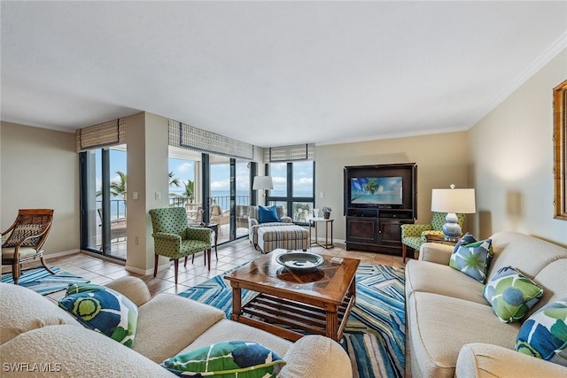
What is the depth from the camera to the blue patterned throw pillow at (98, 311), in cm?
103.7
